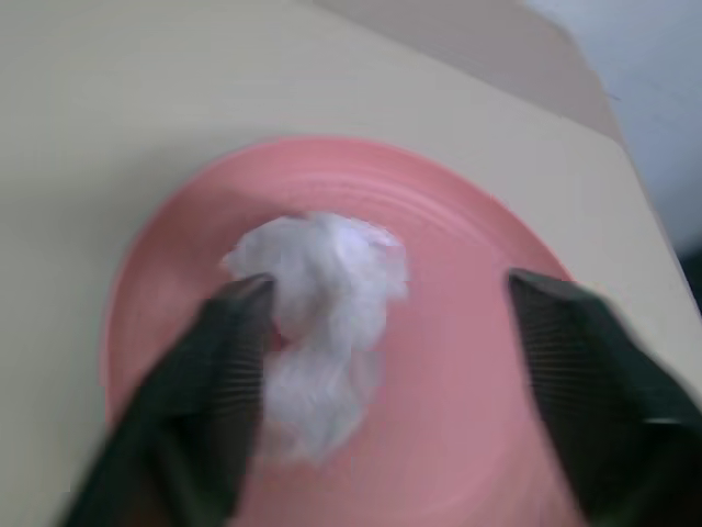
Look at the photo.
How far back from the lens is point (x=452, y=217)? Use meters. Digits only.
0.236
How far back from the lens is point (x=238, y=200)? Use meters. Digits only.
0.181
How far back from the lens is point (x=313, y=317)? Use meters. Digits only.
0.149
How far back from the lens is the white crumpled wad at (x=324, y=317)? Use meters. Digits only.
0.149
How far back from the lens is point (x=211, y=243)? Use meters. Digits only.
0.171
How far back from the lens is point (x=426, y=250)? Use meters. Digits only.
0.221
